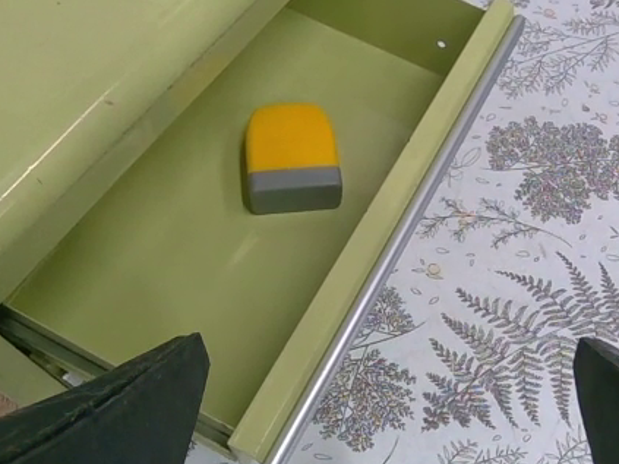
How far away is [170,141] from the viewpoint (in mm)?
327

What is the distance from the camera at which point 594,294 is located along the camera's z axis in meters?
0.368

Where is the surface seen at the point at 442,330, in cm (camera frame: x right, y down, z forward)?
(7.9, 5.8, 36.1)

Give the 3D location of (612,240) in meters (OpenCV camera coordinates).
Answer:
(0.197, 0.005, 0.387)

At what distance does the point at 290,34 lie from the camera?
37.0cm

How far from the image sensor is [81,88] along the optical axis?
22.0 centimetres

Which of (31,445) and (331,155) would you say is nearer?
(31,445)

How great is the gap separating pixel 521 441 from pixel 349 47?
24.1 cm

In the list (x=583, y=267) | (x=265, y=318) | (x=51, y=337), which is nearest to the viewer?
(x=51, y=337)

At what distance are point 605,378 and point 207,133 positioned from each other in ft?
0.825

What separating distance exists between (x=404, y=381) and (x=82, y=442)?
0.892 ft

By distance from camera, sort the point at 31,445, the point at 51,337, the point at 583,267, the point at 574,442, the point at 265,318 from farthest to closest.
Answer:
the point at 583,267
the point at 574,442
the point at 265,318
the point at 51,337
the point at 31,445

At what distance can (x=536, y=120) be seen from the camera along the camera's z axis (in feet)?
1.443

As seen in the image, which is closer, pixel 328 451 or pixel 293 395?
pixel 293 395

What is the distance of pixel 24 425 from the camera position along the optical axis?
9.4 cm

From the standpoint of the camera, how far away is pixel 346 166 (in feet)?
1.061

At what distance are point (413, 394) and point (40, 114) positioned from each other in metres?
0.230

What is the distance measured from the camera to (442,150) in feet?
0.867

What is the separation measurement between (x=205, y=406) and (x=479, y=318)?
0.583ft

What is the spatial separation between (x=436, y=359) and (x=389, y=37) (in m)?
0.183

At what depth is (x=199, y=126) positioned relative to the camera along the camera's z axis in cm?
33.3

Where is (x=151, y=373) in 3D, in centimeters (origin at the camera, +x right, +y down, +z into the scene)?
(-2.9, 2.6, 12.0)

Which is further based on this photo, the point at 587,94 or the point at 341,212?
the point at 587,94
